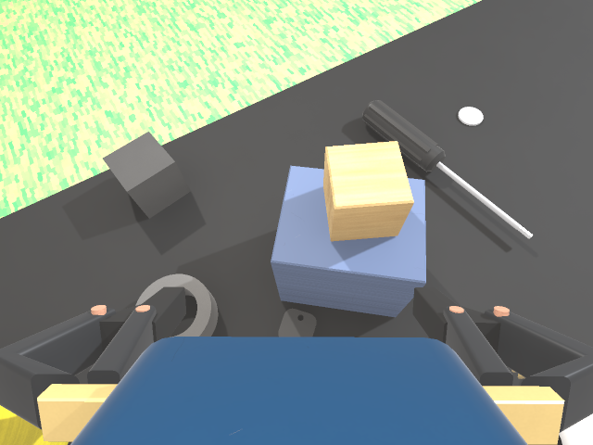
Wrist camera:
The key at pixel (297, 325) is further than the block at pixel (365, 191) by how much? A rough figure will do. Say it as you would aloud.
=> Eight centimetres
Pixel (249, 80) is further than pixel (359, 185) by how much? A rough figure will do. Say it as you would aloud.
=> One hundred nine centimetres
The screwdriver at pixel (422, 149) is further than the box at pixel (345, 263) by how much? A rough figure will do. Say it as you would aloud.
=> Ten centimetres
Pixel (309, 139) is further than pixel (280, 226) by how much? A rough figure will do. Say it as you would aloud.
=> Twelve centimetres
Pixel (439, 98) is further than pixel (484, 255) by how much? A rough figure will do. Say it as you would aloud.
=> Seven centimetres
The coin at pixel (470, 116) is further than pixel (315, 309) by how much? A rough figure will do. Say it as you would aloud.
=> Seven centimetres
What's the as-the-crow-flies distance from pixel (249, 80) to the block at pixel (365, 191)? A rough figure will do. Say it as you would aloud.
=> One hundred twenty-one centimetres
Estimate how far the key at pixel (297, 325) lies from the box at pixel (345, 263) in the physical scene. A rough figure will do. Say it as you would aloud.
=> Eight centimetres
